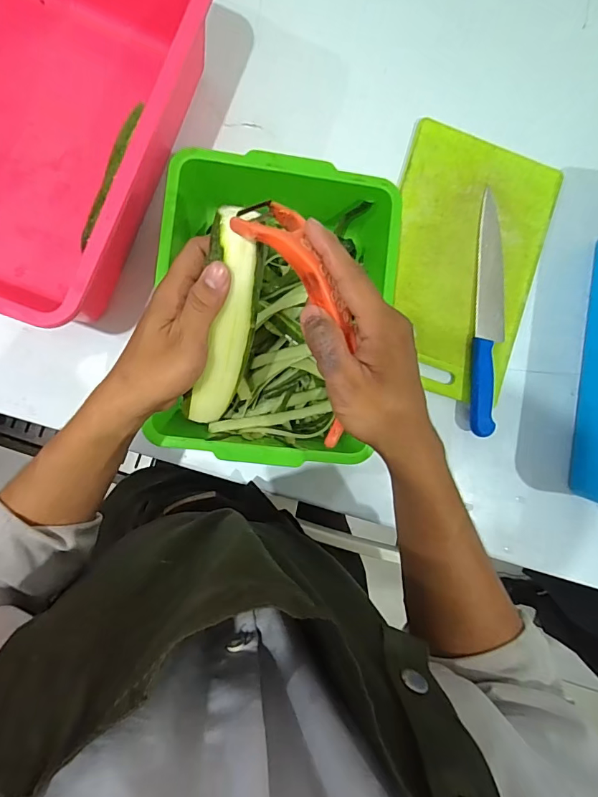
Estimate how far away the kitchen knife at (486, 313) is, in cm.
54.2
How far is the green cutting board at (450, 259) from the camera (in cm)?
54.9
